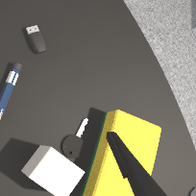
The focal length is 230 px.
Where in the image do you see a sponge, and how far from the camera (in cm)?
[105, 169], 24.0 cm

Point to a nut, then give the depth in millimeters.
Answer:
[195,195], 334 millimeters

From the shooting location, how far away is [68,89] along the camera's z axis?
268 millimetres

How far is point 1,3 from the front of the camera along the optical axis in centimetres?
24.5

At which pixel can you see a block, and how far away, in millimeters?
[53, 172], 200 millimeters

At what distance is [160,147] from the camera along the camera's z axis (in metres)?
0.323

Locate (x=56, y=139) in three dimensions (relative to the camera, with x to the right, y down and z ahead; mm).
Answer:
(-46, 47, 251)

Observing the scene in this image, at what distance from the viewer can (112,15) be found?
322 millimetres

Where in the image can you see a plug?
[36,39]

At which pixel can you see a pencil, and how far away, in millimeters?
(5, 95), 222 millimeters

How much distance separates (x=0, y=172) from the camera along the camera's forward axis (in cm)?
21.5

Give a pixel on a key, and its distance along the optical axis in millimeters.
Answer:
[74,143], 257 millimeters

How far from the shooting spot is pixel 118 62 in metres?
0.310

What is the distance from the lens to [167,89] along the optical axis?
1.142ft

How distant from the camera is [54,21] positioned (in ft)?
0.902
